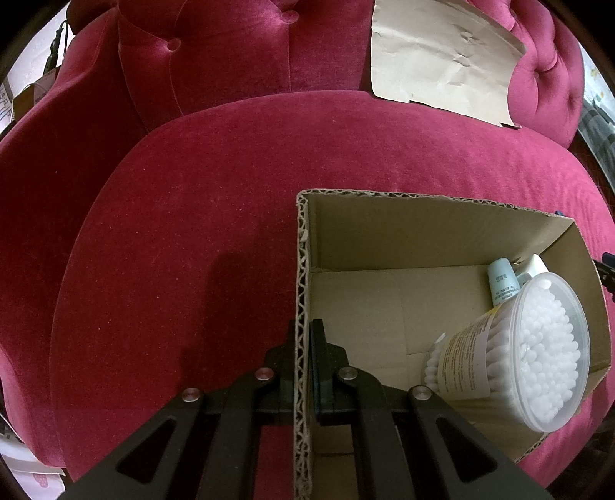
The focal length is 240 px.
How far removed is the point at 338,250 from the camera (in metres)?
0.126

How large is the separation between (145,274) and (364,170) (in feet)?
0.657

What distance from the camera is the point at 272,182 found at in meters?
0.190

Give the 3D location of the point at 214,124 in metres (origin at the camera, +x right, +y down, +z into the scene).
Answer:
(-0.117, -0.183, 0.254)

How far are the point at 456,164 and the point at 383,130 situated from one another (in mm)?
88

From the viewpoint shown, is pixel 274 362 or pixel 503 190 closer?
pixel 274 362

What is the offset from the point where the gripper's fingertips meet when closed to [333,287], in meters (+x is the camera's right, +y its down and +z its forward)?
(0.018, -0.021, 0.012)

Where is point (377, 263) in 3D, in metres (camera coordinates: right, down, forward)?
(0.044, -0.001, 0.138)

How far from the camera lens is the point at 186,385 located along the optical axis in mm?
117

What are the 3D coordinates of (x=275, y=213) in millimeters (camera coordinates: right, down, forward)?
(-22, -39, 173)

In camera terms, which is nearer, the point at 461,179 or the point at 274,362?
the point at 274,362

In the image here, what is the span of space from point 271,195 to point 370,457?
17.8 centimetres

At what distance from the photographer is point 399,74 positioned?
24.2 centimetres

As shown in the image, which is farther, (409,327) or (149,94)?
(149,94)

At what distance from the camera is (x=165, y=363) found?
12.4 cm

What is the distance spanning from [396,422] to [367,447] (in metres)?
0.021

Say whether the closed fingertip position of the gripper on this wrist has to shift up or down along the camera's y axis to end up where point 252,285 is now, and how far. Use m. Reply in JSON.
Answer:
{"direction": "up", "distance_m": 0.022}

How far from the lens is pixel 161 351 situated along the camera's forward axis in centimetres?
12.7

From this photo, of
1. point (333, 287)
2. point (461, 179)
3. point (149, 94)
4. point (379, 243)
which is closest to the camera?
point (379, 243)

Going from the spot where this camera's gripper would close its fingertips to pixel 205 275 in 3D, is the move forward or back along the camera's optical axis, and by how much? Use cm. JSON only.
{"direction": "forward", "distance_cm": 2.1}

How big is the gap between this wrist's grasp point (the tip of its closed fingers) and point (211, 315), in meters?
0.058

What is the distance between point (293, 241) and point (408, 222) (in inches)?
3.16

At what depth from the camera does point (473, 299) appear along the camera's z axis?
133 mm

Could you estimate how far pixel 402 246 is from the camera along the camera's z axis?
0.400 feet

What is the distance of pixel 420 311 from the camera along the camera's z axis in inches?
5.23

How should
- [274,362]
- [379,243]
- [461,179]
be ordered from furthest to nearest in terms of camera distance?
[461,179] > [379,243] > [274,362]

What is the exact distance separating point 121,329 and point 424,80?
471mm
